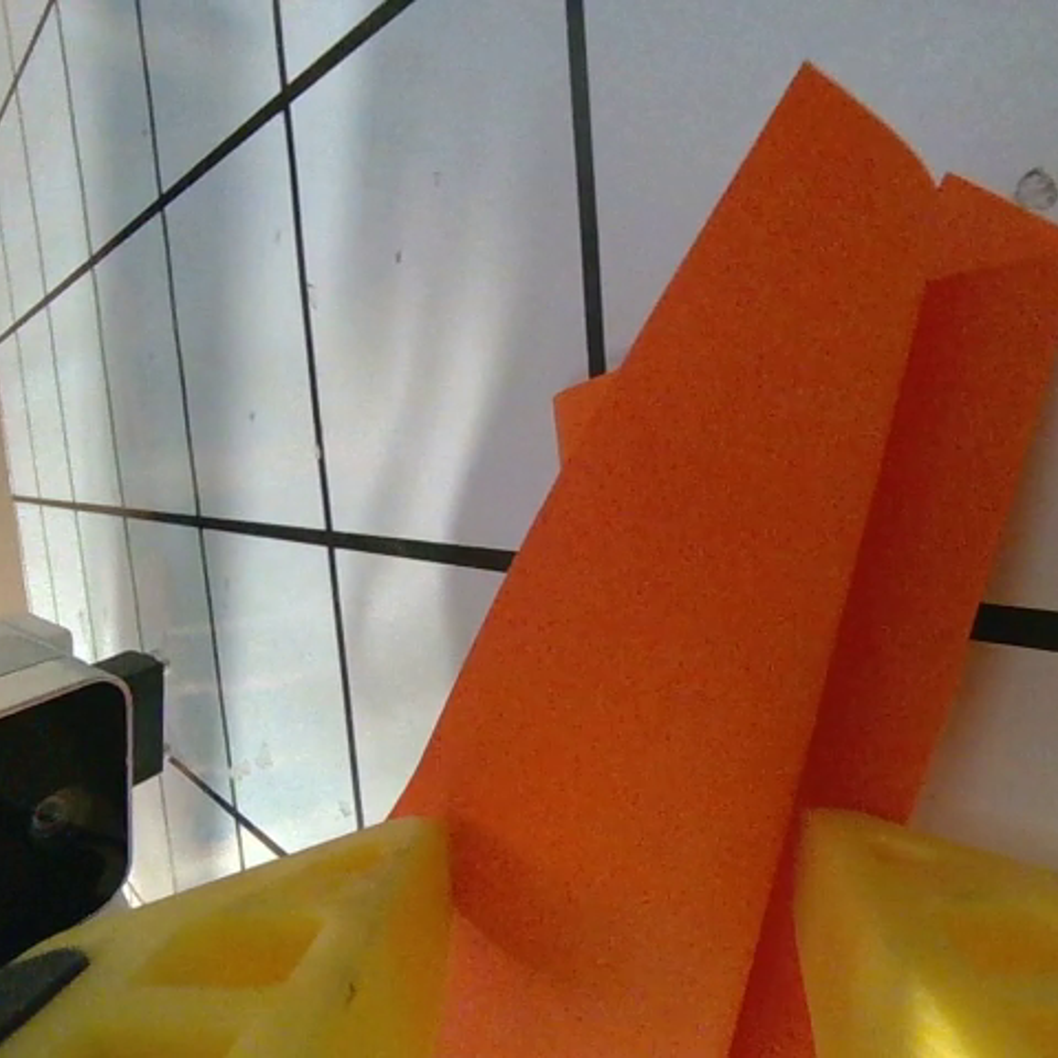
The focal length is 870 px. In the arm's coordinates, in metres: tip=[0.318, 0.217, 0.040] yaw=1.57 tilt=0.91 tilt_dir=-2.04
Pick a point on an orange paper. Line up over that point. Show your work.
Orange paper: pixel (616, 754)
Spot straight below the gripper: (618, 859)
Offset right in the picture ≈ 0.004 m
Offset up in the picture ≈ 0.013 m
Picture right, in the arm's axes = (cos(yaw), sin(yaw)) = (cos(1.57), sin(1.57)) = (0.001, 1.000)
Picture up, in the arm's axes = (-sin(yaw), cos(yaw)) = (-1.000, 0.001)
Move = offset right × picture right + offset up × picture up = 0.004 × (0.001, 1.000) + 0.013 × (-1.000, 0.001) = (-0.013, 0.004) m
Target = tip + move = (0.318, 0.217) + (-0.013, 0.004) = (0.305, 0.221) m
Length of the move = √((-0.013)² + 0.004²) = 0.014 m
Lined up already (within 0.02 m)? 0.014 < 0.02, so yes
